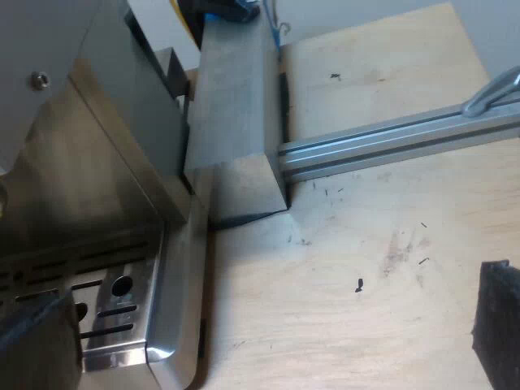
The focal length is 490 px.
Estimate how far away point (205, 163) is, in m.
0.44
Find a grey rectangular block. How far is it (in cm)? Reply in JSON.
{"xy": [236, 106], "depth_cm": 48.4}
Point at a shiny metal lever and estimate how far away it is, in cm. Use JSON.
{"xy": [494, 91], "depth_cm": 45.3}
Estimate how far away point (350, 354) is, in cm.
37.2
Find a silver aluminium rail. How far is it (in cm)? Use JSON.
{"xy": [390, 142], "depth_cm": 47.0}
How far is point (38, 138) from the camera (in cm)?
36.8
